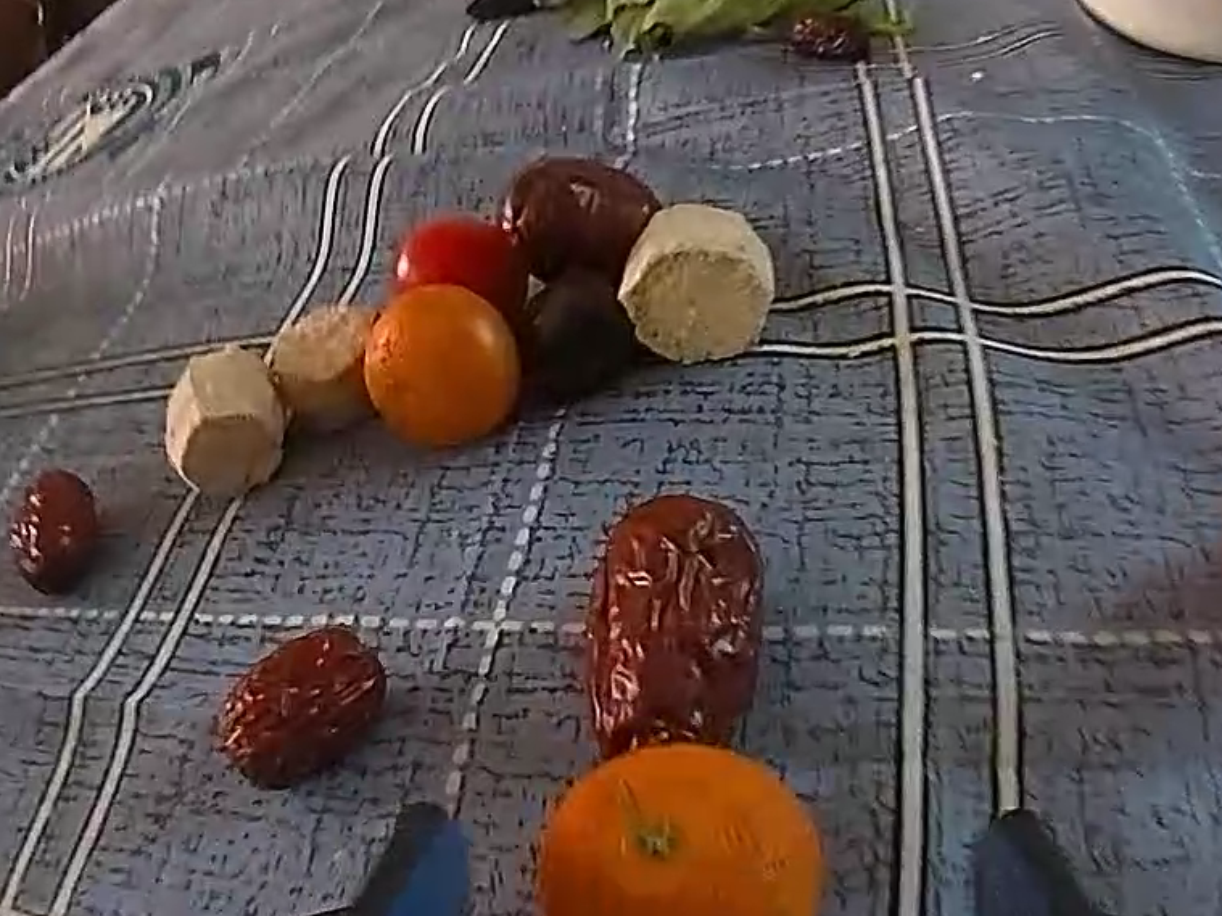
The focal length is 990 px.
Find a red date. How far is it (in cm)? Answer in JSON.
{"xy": [672, 620], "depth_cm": 14.1}
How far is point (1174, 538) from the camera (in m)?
0.16
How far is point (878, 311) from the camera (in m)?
0.21
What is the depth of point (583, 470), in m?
0.19
